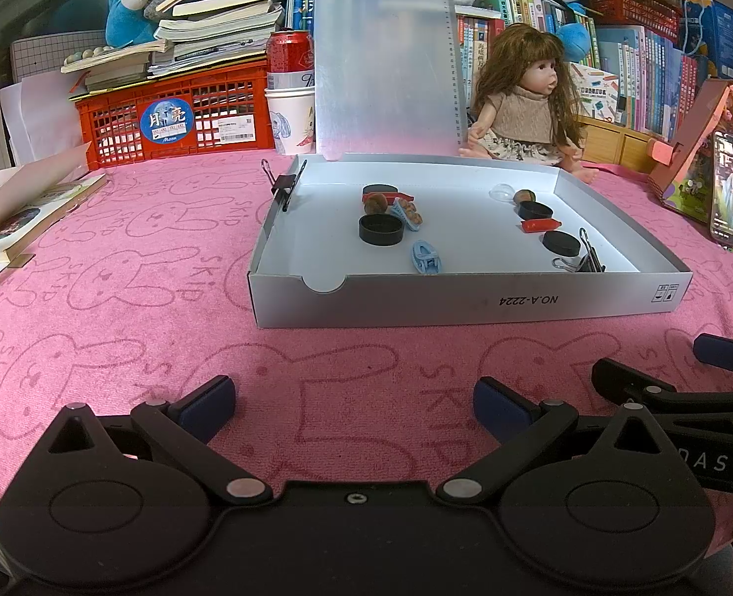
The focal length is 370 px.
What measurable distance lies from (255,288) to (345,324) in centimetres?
5.0

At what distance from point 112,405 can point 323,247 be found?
0.572 ft

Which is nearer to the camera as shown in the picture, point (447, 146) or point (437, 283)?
point (437, 283)

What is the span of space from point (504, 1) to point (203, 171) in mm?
575

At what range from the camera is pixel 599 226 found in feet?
1.017

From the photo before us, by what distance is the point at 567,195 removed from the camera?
0.362 m

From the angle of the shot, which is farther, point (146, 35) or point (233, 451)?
point (146, 35)

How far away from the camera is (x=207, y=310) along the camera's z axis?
20.6 cm

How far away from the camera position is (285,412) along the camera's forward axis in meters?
0.153

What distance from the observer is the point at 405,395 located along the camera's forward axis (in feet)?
0.534

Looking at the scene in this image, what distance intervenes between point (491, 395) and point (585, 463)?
68 millimetres

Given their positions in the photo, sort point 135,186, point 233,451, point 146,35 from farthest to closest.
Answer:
point 146,35 → point 135,186 → point 233,451

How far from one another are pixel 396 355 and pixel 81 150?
55.3 centimetres

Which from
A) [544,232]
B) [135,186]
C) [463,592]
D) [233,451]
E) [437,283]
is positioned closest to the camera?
[463,592]

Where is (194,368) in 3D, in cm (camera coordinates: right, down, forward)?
(-8.6, 3.6, 16.8)

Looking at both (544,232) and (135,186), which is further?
(135,186)

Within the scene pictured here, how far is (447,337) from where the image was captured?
0.193 meters

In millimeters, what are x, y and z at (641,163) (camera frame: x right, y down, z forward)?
(548, -261, 544)

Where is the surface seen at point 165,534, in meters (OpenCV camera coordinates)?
(-0.031, 0.037, 0.043)

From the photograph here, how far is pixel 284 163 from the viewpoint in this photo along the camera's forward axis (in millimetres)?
461

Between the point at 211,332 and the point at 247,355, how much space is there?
0.030 metres

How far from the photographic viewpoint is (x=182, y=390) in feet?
0.513

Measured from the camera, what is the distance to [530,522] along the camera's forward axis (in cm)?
4.8
